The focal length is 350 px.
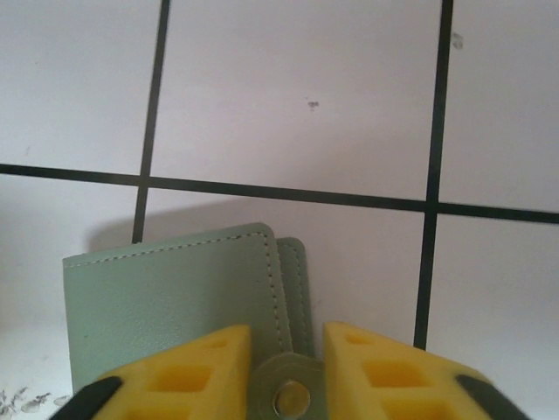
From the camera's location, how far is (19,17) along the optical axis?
0.13 meters

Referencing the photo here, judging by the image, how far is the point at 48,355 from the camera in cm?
12.5

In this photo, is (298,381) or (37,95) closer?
(298,381)

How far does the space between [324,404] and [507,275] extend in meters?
0.07

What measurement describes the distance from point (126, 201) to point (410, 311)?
0.10 meters

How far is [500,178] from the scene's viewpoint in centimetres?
11.0

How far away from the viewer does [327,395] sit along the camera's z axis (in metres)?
0.09

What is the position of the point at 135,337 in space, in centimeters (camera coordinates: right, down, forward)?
(-4.4, 3.8, 10.5)

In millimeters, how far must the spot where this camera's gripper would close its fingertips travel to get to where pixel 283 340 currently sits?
5

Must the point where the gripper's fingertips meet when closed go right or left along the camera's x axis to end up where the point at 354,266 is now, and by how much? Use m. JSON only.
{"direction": "right", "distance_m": 0.023}

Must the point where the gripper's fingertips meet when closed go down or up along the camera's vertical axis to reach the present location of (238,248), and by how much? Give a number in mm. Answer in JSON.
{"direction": "up", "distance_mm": 24}

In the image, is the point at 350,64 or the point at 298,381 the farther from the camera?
the point at 350,64

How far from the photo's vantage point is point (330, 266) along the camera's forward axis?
115 millimetres

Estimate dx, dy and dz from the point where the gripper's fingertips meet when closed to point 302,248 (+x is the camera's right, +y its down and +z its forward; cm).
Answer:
(0.6, -2.3, 2.2)

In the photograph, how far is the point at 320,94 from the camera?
118 mm

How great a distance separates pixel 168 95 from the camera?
12.5 centimetres

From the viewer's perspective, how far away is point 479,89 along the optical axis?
0.368 ft

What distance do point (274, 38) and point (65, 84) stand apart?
81 millimetres

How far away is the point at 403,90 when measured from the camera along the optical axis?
0.12m

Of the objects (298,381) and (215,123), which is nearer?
(298,381)

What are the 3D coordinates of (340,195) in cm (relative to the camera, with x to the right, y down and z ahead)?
(2.0, -0.6, 11.6)

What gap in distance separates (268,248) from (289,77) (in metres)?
0.06

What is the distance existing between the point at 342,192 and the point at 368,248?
0.02 m

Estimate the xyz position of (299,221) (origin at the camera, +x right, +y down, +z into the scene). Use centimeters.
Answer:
(0.7, 0.3, 11.7)

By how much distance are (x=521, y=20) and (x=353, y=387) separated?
0.412 feet
